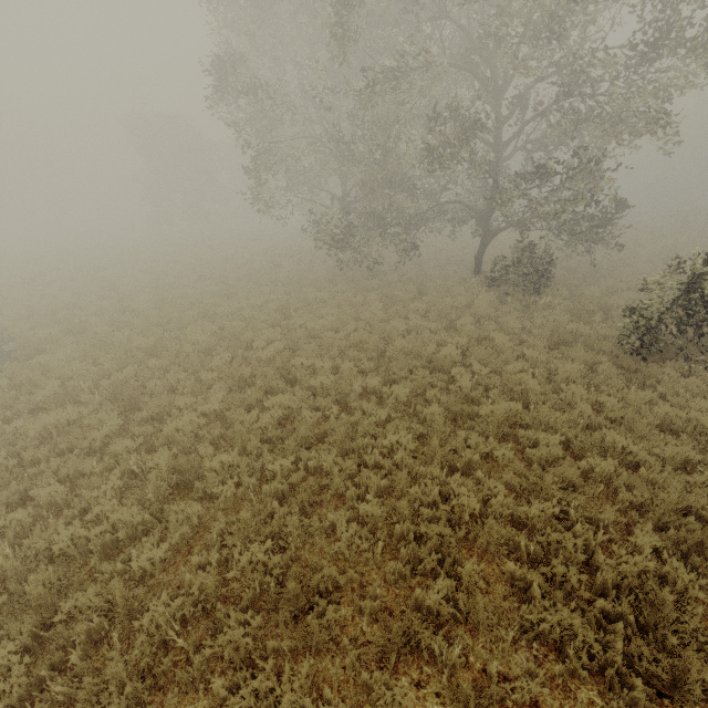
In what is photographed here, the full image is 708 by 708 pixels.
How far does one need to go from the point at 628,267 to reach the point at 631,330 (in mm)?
12655

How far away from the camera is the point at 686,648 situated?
3654 millimetres

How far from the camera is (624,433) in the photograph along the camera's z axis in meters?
6.92

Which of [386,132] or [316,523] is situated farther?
[386,132]

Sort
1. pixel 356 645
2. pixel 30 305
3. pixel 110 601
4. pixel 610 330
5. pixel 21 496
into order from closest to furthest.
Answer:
pixel 356 645 < pixel 110 601 < pixel 21 496 < pixel 610 330 < pixel 30 305

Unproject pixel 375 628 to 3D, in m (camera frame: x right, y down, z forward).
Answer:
(0.26, 3.29, 4.23)

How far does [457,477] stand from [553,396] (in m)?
3.83

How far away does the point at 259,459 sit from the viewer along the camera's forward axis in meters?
7.05

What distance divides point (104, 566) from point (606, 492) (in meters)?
7.84

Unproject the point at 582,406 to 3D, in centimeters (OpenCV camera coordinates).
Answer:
(500, 115, 774)

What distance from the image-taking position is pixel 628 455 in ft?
21.5

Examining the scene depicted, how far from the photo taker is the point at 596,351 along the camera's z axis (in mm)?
10422

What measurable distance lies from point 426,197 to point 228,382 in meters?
16.2

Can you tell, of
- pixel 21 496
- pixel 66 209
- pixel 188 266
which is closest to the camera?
pixel 21 496

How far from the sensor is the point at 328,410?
8.38 m

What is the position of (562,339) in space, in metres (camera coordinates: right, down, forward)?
(6.45, -0.46, 10.95)

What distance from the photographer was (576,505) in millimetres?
5254

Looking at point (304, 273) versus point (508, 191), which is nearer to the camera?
point (508, 191)

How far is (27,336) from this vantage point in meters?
12.3

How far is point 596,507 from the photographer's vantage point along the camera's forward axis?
17.7 ft

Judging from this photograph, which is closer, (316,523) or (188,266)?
(316,523)

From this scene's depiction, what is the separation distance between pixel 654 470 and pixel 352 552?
16.9ft
